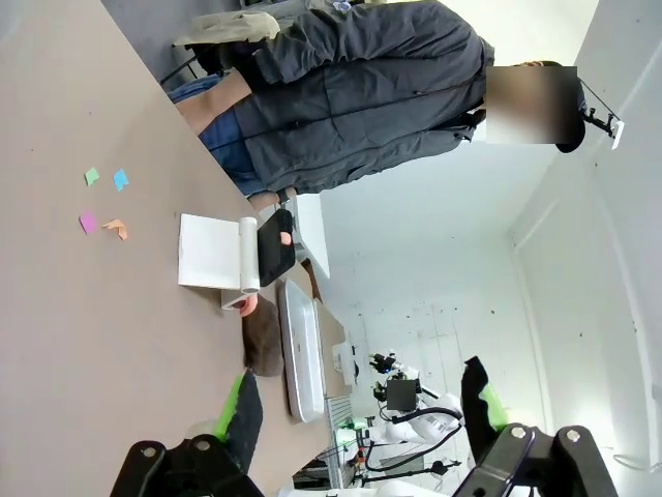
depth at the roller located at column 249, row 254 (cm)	50.8
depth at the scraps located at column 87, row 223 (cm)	29.9
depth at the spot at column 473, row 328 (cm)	373.8
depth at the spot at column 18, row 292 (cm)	20.6
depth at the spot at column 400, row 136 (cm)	82.0
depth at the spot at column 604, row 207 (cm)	208.0
